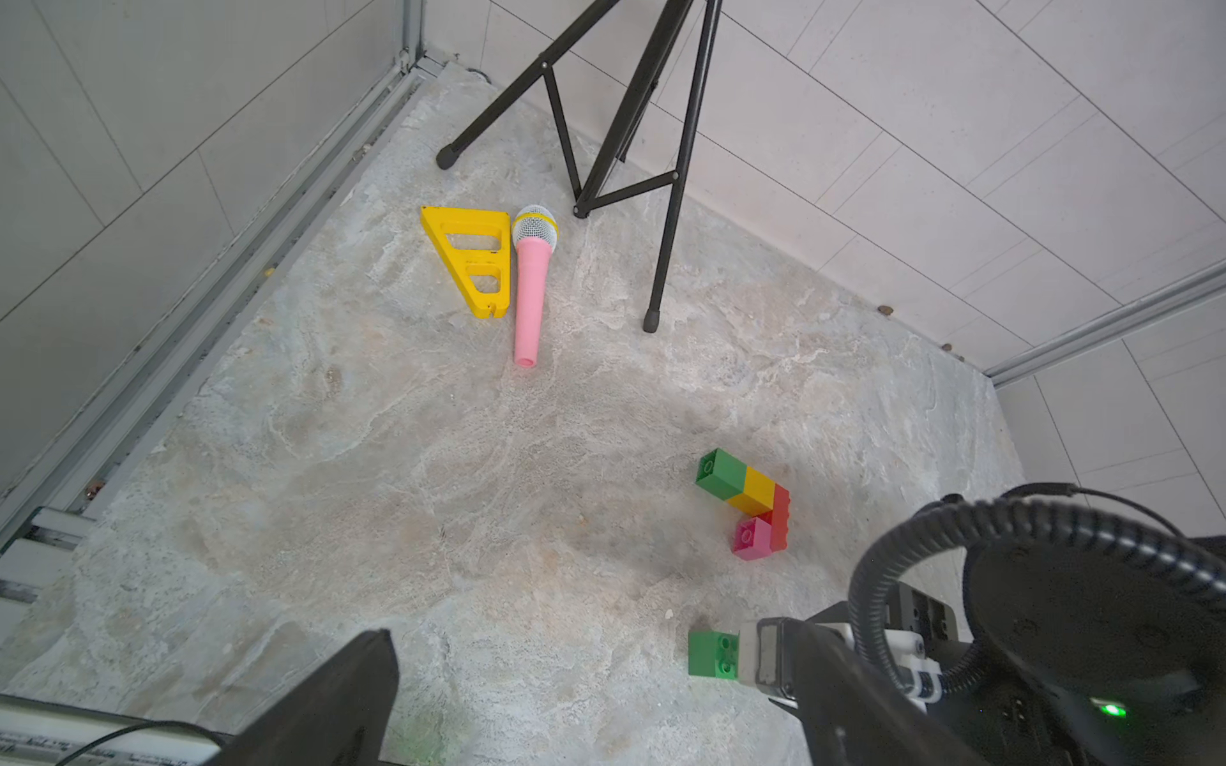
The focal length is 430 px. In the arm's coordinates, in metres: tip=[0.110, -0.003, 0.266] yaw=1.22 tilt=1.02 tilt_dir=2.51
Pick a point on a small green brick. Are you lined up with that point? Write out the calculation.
Small green brick: pixel (712, 647)
Where the gripper would land if it went straight down: (449, 649)
Gap right in the image ≈ 0.201 m
Gap up in the image ≈ -0.001 m
Image right, in the arm's axes = (cos(yaw), sin(yaw)) = (cos(1.22), sin(1.22)) = (0.344, 0.939)
Image up, in the arm's axes = (-sin(yaw), cos(yaw)) = (-0.939, 0.344)
Move = gap right × image right + gap up × image up = 0.201 × (0.344, 0.939) + (-0.001) × (-0.939, 0.344) = (0.070, 0.188) m
Goal = tip + move = (0.110, -0.003) + (0.070, 0.188) = (0.180, 0.185) m
Distance to move = √(0.070² + 0.188²) = 0.201 m
Lined up (within 0.02 m)? 0.201 ≥ 0.02, so no
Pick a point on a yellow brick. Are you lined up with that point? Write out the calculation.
Yellow brick: pixel (755, 501)
Where the gripper would land if it went straight down: (449, 649)
Gap right in the image ≈ 0.276 m
Gap up in the image ≈ 0.120 m
Image right, in the arm's axes = (cos(yaw), sin(yaw)) = (cos(1.22), sin(1.22)) = (0.344, 0.939)
Image up, in the arm's axes = (-sin(yaw), cos(yaw)) = (-0.939, 0.344)
Move = gap right × image right + gap up × image up = 0.276 × (0.344, 0.939) + 0.120 × (-0.939, 0.344) = (-0.018, 0.300) m
Goal = tip + move = (0.110, -0.003) + (-0.018, 0.300) = (0.092, 0.297) m
Distance to move = √((-0.018)² + 0.300²) = 0.301 m
Lined up (within 0.02 m)? 0.301 ≥ 0.02, so no
